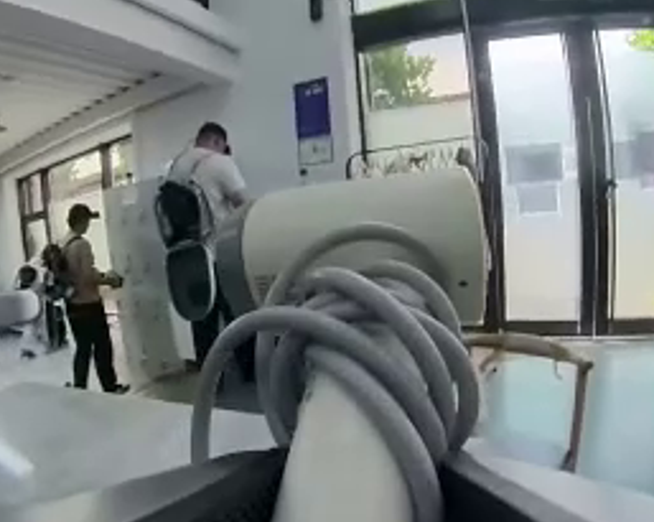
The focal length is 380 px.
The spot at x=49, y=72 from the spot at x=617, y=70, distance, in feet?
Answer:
15.0 ft
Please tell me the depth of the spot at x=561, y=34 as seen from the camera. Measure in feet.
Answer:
7.5 ft
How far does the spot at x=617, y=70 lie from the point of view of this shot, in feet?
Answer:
7.0 ft
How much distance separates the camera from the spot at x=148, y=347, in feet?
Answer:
11.2 ft
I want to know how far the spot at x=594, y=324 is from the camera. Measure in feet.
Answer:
8.0 ft
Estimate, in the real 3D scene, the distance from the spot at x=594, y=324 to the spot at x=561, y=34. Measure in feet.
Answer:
7.2 ft
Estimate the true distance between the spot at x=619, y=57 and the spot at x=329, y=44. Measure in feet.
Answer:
7.1 ft
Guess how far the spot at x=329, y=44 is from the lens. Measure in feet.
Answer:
9.0 ft
